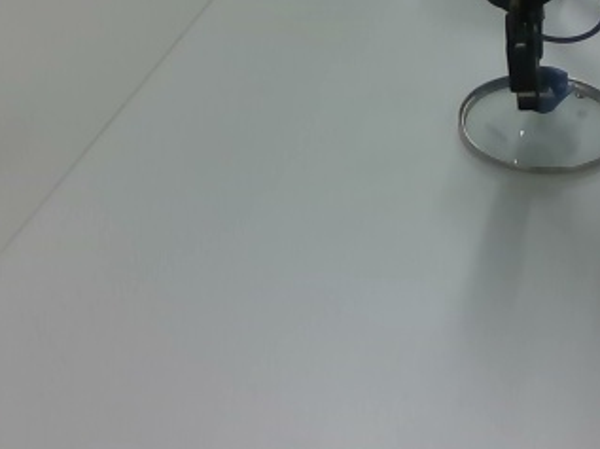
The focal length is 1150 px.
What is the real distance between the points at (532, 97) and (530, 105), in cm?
1.0
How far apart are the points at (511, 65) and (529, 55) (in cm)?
2.0
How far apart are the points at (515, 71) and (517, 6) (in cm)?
6.0
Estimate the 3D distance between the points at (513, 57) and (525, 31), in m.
0.029
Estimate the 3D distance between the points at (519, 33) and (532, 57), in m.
0.028
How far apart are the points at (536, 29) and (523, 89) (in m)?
0.059
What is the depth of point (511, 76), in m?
1.085
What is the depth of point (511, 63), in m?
1.074
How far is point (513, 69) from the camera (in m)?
1.078
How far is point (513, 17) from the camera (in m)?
1.076
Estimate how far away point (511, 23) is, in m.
1.081
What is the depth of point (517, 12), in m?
1.070
